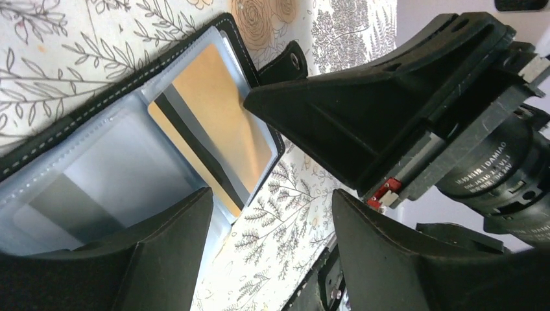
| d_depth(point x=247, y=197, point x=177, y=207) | 6.7 centimeters |
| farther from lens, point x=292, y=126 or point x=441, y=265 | Point x=292, y=126 |
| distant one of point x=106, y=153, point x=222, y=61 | Point x=222, y=61 |
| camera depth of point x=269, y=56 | 19.5 centimeters |
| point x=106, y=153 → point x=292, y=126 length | 9.4 centimeters |
